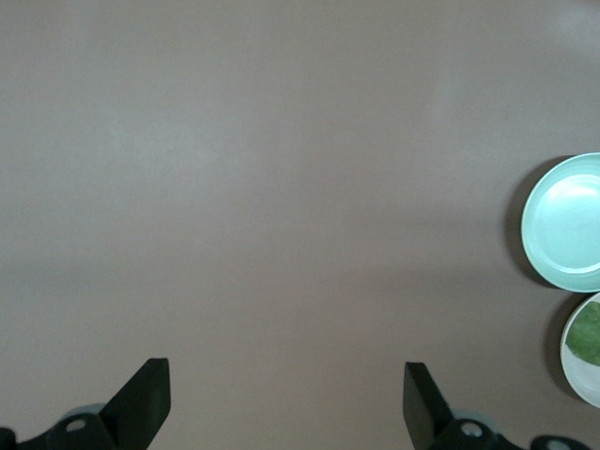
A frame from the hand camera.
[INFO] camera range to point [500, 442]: 104 mm
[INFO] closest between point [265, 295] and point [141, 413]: Point [141, 413]
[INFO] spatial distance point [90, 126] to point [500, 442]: 618 mm
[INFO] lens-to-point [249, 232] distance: 582 mm
